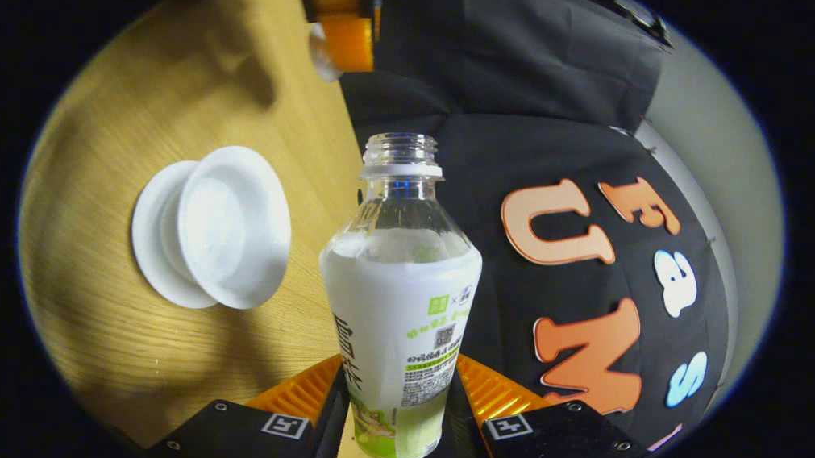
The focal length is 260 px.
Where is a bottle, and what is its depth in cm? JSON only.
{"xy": [398, 292], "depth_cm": 7.3}
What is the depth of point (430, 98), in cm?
74.5
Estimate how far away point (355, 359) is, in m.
0.09
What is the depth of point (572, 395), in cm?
36.6
